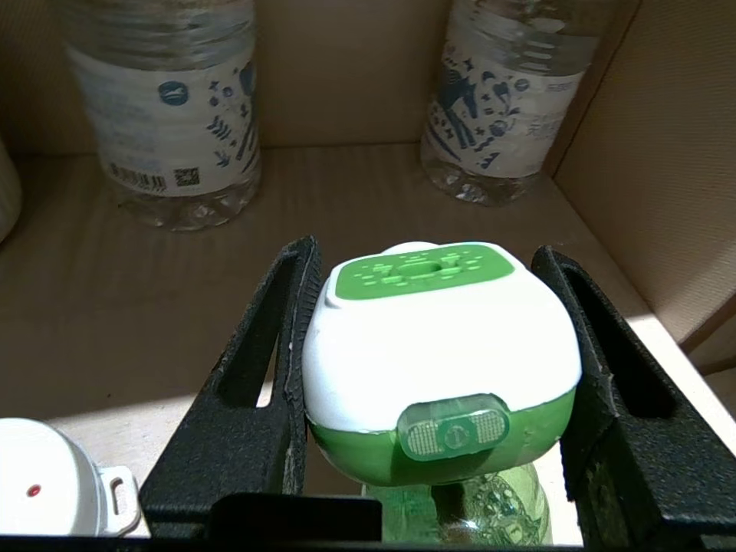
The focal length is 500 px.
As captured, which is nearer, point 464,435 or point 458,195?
point 464,435

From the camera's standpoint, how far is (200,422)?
0.070 m

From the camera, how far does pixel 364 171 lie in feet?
0.885

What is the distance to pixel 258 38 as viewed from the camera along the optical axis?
0.223m

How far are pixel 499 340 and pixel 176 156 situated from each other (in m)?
0.159

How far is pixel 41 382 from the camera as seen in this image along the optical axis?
172 mm

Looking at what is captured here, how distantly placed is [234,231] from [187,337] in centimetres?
5.8

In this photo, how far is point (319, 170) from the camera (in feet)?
0.865

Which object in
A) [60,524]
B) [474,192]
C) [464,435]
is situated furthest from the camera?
[474,192]

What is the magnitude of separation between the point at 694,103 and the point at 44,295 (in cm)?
27.2

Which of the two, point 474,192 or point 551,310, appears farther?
point 474,192

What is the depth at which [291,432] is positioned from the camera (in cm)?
7.3

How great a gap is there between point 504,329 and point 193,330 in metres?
0.148

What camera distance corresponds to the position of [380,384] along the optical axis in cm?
7.1

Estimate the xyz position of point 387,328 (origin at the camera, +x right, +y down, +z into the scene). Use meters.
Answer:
(0.003, 0.008, 0.076)

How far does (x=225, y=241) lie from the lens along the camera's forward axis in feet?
0.732

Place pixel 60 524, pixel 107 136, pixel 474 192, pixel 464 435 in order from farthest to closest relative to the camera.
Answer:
1. pixel 474 192
2. pixel 107 136
3. pixel 60 524
4. pixel 464 435

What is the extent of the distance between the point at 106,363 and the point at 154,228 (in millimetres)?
67

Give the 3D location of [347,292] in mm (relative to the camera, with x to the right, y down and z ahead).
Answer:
(-4, 3, 83)

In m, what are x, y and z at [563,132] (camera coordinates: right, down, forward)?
(0.111, -0.082, 0.276)

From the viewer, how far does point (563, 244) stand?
0.842 ft

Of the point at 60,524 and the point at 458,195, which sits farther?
the point at 458,195

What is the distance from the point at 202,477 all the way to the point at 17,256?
7.34 inches
